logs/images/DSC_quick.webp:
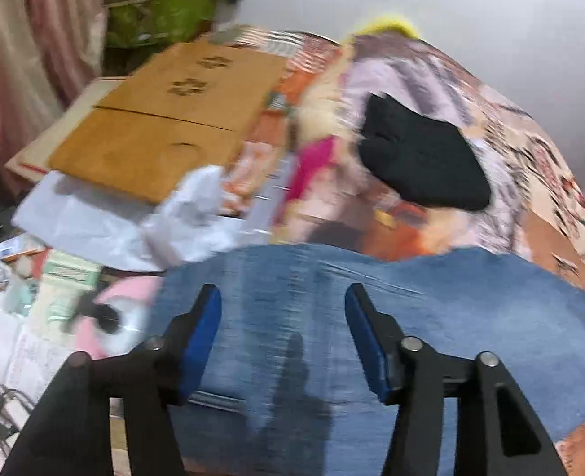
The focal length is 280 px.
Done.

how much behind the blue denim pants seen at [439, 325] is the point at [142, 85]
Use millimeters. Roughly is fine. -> 222mm.
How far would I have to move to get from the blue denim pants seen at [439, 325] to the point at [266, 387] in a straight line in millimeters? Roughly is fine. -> 166mm.
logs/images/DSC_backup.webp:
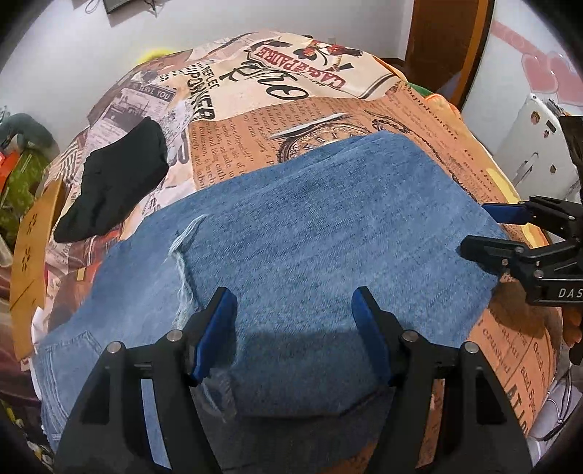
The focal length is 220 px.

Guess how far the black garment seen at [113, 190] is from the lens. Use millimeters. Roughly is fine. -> 276mm.
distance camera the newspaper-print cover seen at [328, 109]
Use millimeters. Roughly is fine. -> 285mm.
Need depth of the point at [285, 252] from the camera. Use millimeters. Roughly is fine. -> 132mm.
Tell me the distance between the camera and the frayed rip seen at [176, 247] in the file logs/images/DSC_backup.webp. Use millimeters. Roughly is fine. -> 132mm.
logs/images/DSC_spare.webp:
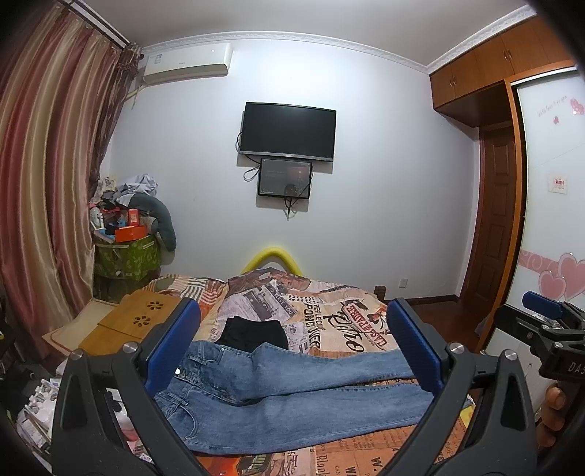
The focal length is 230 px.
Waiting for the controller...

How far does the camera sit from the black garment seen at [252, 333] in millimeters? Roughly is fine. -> 716mm.
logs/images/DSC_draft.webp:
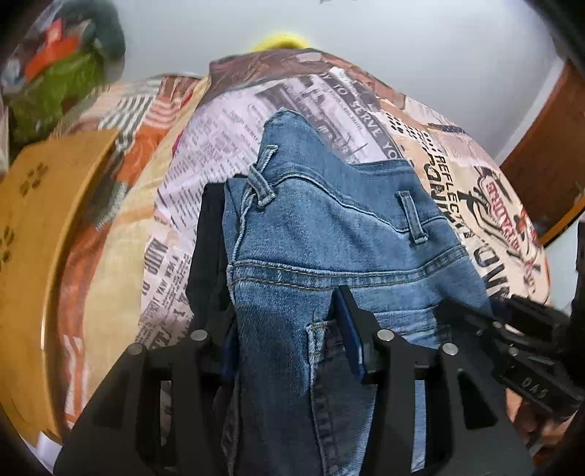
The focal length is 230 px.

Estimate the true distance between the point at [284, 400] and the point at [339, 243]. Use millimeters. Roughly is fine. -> 85mm.
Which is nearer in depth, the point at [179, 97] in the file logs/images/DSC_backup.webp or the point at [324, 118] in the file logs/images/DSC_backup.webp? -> The point at [324, 118] in the file logs/images/DSC_backup.webp.
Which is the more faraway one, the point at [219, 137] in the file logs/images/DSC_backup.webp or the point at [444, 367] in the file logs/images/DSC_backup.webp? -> The point at [219, 137] in the file logs/images/DSC_backup.webp.
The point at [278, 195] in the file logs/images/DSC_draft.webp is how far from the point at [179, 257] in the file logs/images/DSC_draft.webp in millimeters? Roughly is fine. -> 104mm.
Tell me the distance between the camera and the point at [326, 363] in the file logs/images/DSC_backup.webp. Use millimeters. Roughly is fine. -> 97mm.
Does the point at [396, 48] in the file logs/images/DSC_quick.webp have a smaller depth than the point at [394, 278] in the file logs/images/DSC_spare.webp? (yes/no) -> Yes.
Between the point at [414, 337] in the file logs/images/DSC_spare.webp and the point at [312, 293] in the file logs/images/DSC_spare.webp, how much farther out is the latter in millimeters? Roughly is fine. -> 921mm.
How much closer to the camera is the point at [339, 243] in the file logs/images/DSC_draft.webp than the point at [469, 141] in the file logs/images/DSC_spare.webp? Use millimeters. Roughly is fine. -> 1654mm.
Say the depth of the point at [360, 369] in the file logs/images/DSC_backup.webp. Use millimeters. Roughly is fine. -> 92mm.
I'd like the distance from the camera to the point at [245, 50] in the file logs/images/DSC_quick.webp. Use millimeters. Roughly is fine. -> 580mm.
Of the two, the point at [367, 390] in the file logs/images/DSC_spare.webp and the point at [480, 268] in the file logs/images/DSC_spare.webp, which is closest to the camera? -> The point at [367, 390] in the file logs/images/DSC_spare.webp.
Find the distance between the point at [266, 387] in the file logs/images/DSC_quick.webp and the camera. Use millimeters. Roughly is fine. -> 159mm.
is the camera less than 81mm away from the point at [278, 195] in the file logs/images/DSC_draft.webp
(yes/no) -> No.
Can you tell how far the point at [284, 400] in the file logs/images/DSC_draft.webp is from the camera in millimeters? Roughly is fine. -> 81mm.
